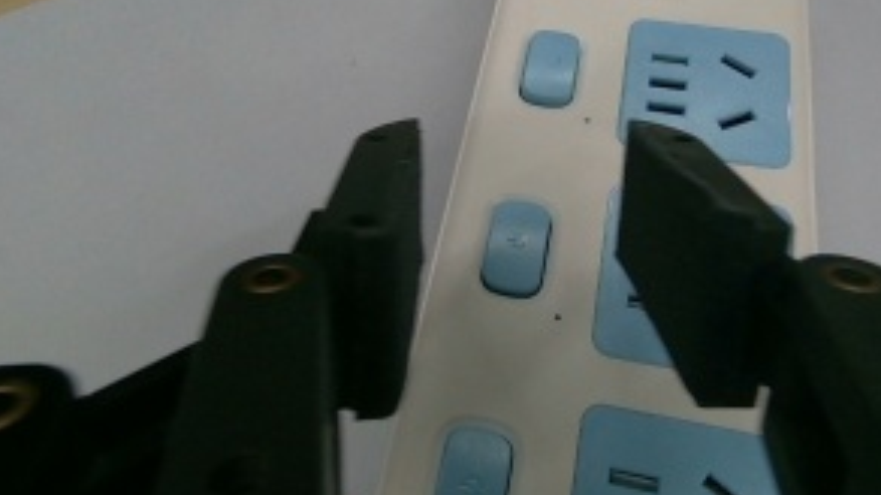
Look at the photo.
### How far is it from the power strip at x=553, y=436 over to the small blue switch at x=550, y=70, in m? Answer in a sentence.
distance from the power strip at x=553, y=436 to the small blue switch at x=550, y=70 is roughly 0.074 m

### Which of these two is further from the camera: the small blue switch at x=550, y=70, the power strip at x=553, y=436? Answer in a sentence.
Comparing how far the small blue switch at x=550, y=70 and the power strip at x=553, y=436 are from the camera, the farther is the small blue switch.

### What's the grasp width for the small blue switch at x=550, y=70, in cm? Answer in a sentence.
To fit around the small blue switch at x=550, y=70, the fingers should spread 1.0 cm.

